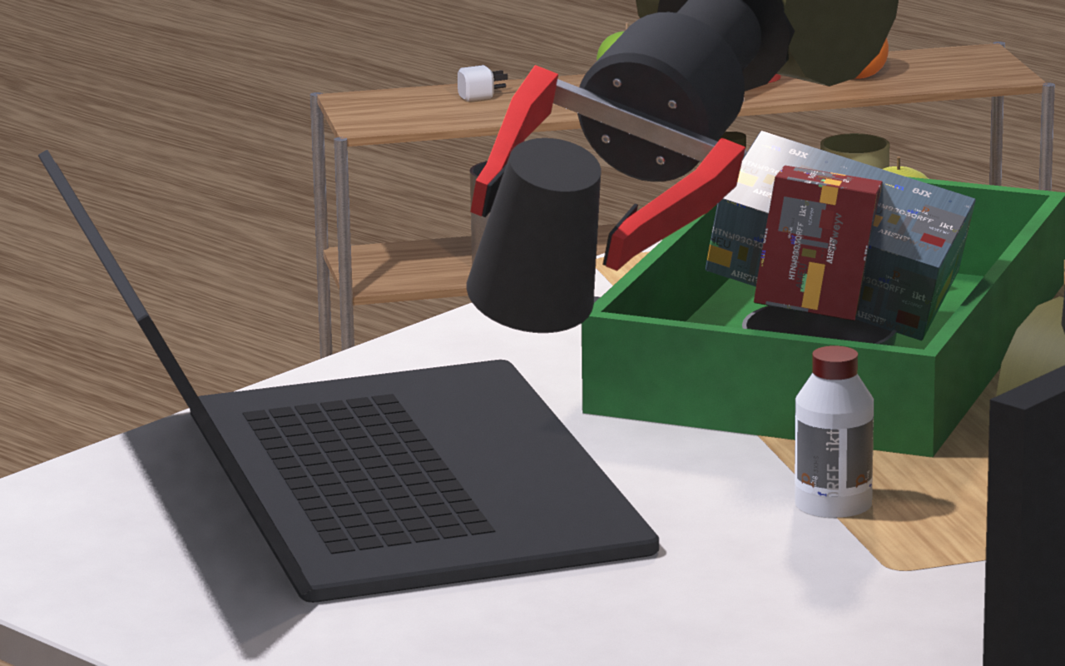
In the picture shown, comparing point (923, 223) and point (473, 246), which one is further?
point (473, 246)

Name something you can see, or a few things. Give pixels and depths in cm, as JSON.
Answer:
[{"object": "laptop", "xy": [402, 470], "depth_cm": 257.0}, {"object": "bottle", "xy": [834, 437], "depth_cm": 249.3}]

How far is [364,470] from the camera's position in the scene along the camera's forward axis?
8.444 ft

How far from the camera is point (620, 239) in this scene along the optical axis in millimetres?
1987

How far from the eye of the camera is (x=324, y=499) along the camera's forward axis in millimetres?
2528

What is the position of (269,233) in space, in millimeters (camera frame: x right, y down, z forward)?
(-420, -159, 5996)

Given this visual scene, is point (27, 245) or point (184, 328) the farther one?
point (27, 245)

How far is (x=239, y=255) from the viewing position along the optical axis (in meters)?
5.895

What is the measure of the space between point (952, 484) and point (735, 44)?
0.522 meters

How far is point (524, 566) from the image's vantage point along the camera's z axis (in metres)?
2.432

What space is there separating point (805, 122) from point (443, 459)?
3979 millimetres

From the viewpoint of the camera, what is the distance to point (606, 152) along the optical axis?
2119 millimetres

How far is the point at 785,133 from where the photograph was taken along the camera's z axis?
6451 millimetres

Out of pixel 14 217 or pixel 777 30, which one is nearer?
pixel 777 30

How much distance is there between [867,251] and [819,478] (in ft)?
0.765

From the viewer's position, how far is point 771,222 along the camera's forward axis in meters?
2.664

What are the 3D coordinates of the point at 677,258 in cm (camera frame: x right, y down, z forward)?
(10.9, -5.6, 282.9)

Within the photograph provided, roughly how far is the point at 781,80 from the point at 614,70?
175.6 centimetres
